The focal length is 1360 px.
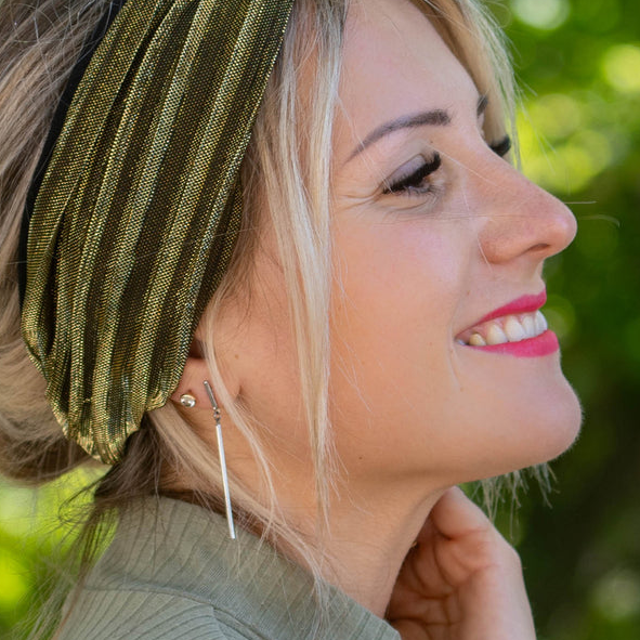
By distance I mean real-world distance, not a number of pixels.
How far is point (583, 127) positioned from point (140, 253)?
14.5ft

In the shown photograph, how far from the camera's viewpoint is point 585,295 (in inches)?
193

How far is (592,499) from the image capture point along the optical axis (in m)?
5.57

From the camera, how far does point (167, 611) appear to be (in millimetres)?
1509

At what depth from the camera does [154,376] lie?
1668 mm

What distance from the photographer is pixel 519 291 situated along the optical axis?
1.74 m

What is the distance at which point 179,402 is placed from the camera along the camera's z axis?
174 centimetres

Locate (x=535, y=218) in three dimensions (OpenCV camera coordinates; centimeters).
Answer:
(27, -13, 174)

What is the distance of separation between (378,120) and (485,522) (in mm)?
695

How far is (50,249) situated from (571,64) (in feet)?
11.4

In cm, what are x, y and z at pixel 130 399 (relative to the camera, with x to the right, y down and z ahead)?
(-24, 10, 168)

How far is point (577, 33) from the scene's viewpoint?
15.6 ft

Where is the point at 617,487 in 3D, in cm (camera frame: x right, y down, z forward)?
(119, 67, 553)

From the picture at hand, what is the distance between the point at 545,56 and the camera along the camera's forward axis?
4761 mm

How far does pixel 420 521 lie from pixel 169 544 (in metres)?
0.38

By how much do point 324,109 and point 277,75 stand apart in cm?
7

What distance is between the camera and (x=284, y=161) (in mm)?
1628

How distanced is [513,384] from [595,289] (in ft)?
10.8
